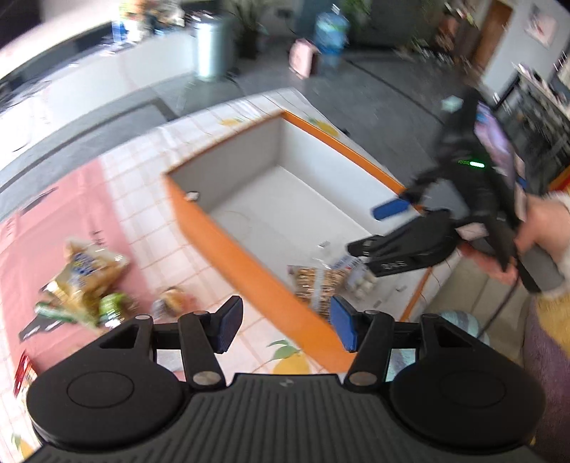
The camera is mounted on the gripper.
- Can you estimate how far pixel column 269, row 55 is from pixel column 171, row 357 (meters)?
- Around 2.18 metres, point to point.
- How far is pixel column 339, row 98 from me, looking through this camera (meters)?
- Close to 1.47 metres.
- How far away from the viewer does pixel column 254, row 80 sit (meters)?
- That's 1.45 metres.
- Calculate the distance from pixel column 433, row 95 to pixel column 254, row 80. Answer in meters.
- About 1.65 metres.
